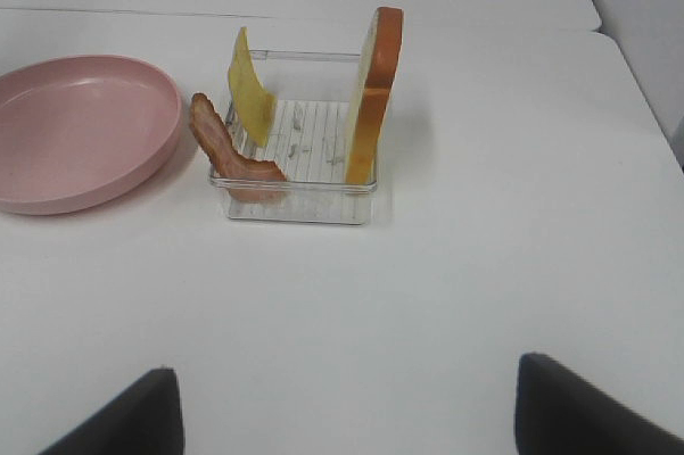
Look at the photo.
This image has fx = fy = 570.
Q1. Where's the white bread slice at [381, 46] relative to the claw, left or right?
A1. right

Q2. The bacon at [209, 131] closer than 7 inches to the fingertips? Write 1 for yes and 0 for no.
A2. 0

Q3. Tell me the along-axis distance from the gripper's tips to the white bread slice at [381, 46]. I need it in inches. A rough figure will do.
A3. 13 inches

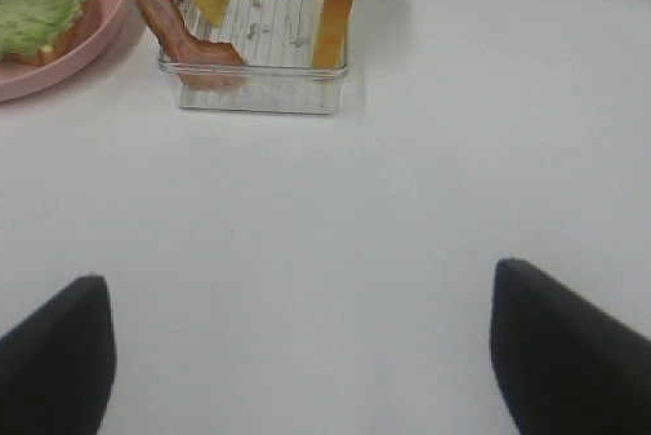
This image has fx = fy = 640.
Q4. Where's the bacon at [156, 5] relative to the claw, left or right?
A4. left

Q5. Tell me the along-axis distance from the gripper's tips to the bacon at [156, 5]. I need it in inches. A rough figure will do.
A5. 13 inches

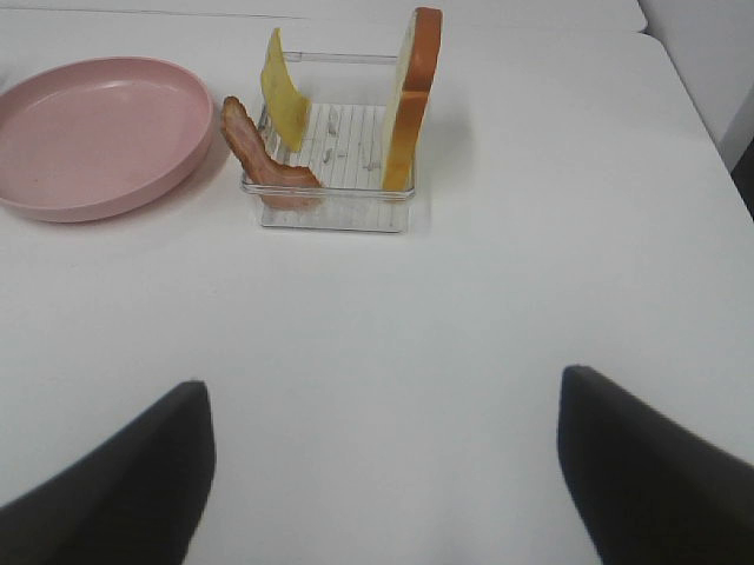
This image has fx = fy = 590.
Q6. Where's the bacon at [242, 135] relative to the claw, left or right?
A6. left

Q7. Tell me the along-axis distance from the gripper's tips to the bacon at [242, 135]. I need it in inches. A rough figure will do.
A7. 13 inches

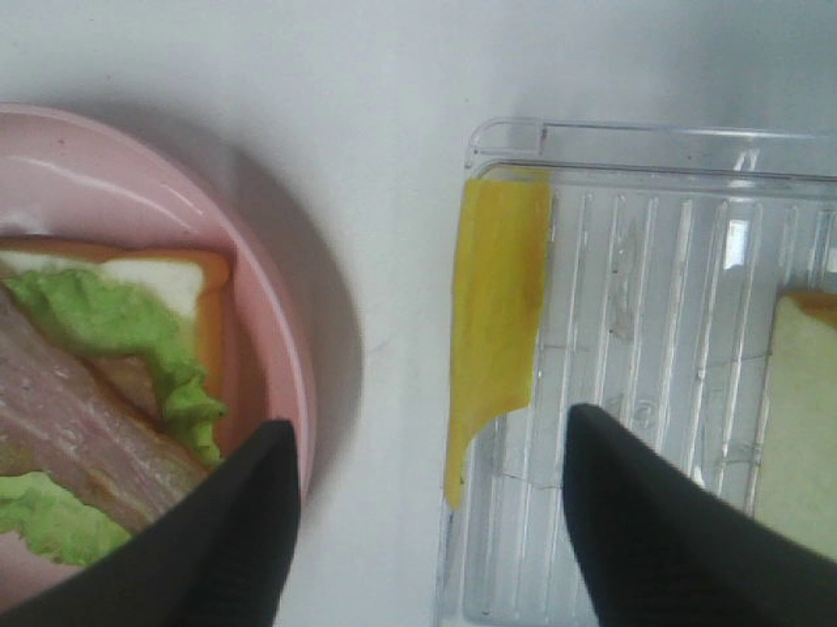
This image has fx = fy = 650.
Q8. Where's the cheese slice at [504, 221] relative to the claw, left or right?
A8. right

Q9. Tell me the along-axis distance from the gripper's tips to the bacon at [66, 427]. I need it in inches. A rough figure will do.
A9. 4 inches

